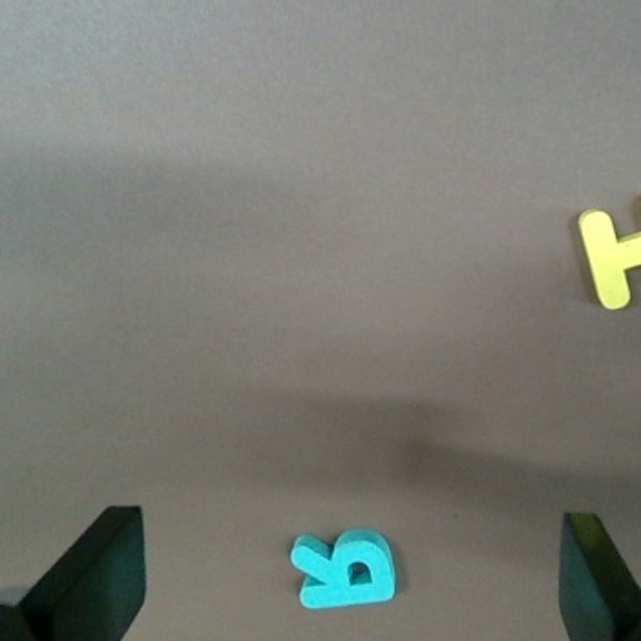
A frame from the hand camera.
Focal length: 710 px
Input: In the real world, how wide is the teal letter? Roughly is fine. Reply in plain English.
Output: The teal letter is approximately 32 mm in width.
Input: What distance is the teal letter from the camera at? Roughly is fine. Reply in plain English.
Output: Seen from the camera, the teal letter lies at a depth of 248 mm.
